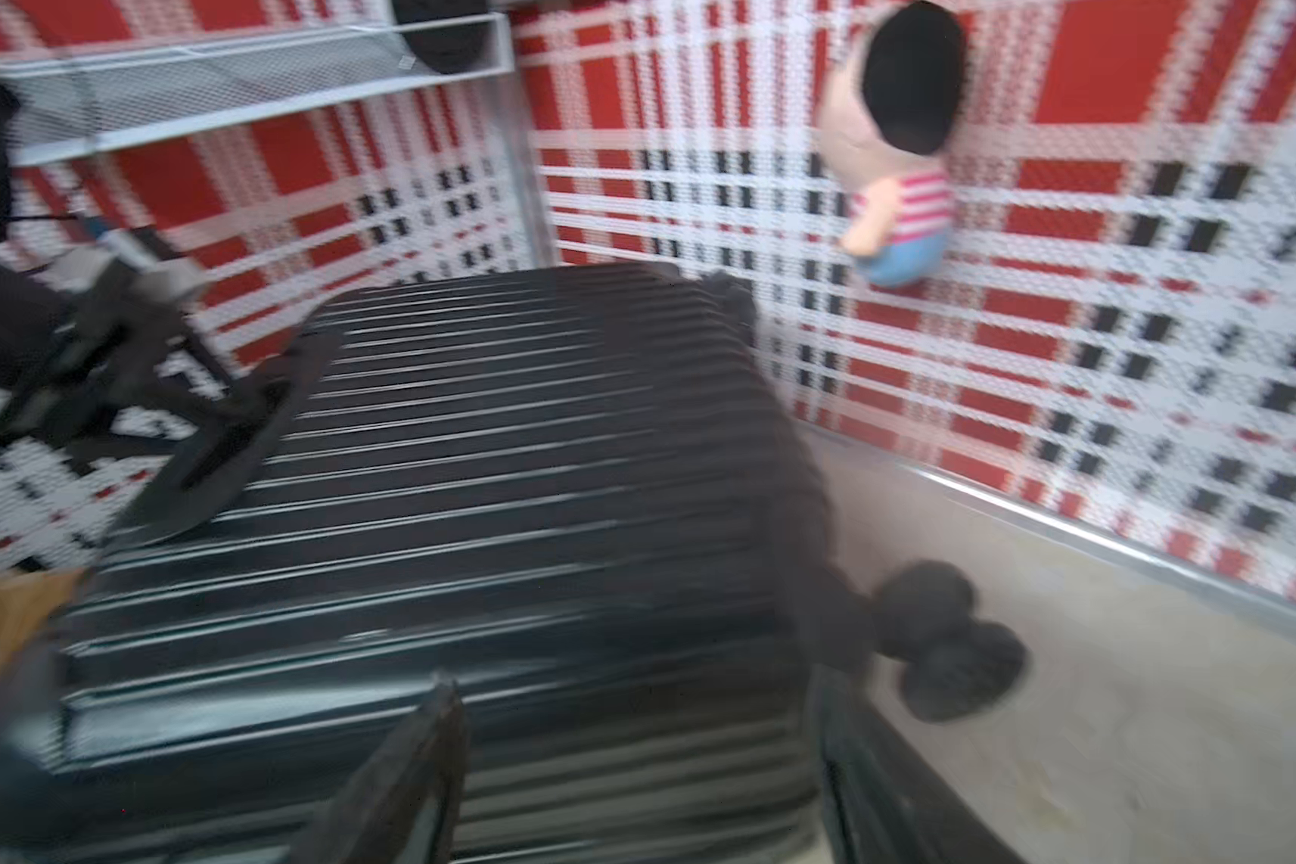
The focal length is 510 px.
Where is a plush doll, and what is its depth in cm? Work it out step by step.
Location: (893, 94)
Edge pixels: (818, 136), (943, 147)
Span in pixels = √((943 - 818)² + (147 - 136)²) = 125 px
Actual span ≈ 8.6 cm
Depth = focal length × actual span / span in pixels = 510 × 8.6 / 125 = 35.1 cm
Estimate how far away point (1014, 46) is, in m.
0.35
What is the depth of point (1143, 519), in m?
0.45
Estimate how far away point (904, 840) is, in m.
0.07
